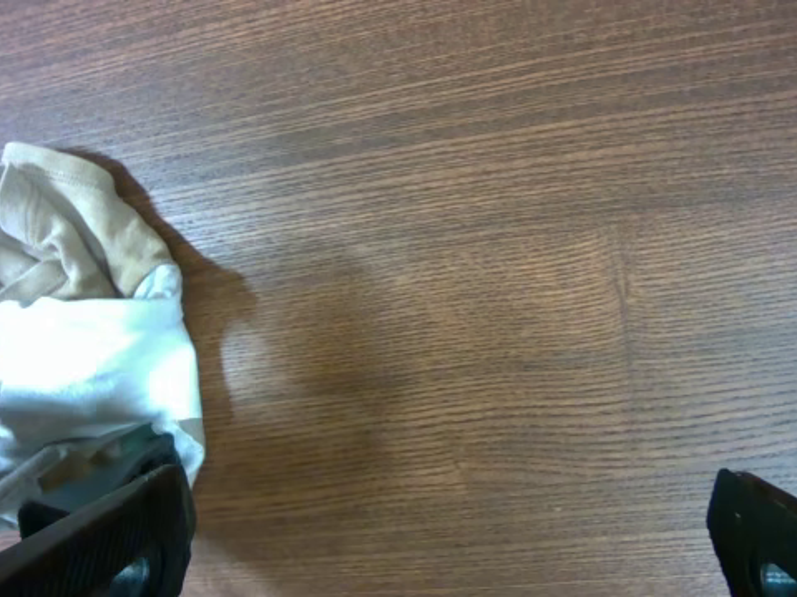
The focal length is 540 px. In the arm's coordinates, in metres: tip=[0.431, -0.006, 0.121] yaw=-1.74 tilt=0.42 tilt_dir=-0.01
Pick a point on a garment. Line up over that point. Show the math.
Garment: at (53, 254)
Where the gripper would land: (487, 374)
Error right in the image ≈ -0.194 m
Error up in the image ≈ 0.051 m
Image right, in the arm's axes = (cos(yaw), sin(yaw)) = (cos(-1.74), sin(-1.74)) = (-0.168, -0.986)
Image up, in the arm's axes = (-sin(yaw), cos(yaw)) = (0.986, -0.168)
Move = error right · image right + error up · image up = -0.194 · (-0.168, -0.986) + 0.051 · (0.986, -0.168) = (0.083, 0.183) m
Goal = tip + move = (0.431, -0.006) + (0.083, 0.183) = (0.514, 0.177) m
Length of the move = √(0.083² + 0.183²) = 0.201 m
Already lined up (within 0.02 m)? 0.201 ≥ 0.02, so no
